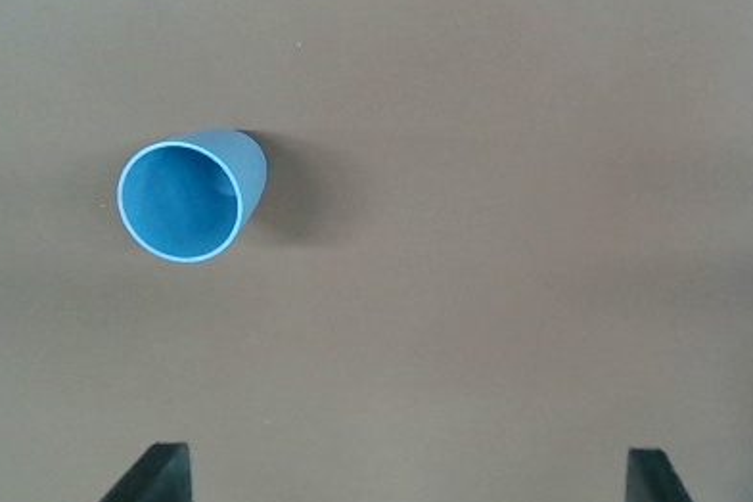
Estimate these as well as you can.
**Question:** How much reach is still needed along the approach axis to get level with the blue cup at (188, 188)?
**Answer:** 0.379 m

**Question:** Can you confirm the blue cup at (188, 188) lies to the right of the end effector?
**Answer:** no

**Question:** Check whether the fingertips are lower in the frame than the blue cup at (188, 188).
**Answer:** yes

